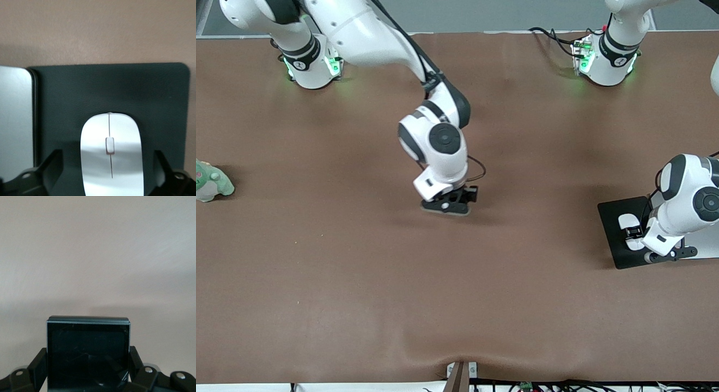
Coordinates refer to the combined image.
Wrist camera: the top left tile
<question>How much up-down offset separates the white mouse at pixel <110, 154> from the TCP's approach line in the tool frame (cm)? Return JSON. Use signs: + is down.</question>
<answer>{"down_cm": -1.2}</answer>
<question>how much do we shift the wrist sideways to center the fingers on the white mouse at pixel <110, 154>
(Unit: cm) Return JSON. Positive means right.</question>
<answer>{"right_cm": 0.4}</answer>
<question>Could you estimate how far the white mouse at pixel <110, 154> is from the camera (cm)? Return JSON.</question>
<answer>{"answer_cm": 14.9}</answer>
